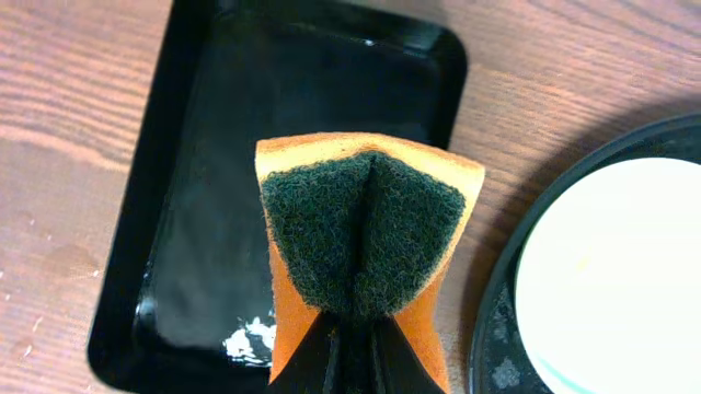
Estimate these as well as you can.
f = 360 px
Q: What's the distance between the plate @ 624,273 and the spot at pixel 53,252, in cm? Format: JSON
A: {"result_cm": 41.9}
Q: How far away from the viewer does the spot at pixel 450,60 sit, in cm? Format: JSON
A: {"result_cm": 24.3}
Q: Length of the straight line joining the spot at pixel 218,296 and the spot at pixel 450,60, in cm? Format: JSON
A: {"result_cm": 23.4}
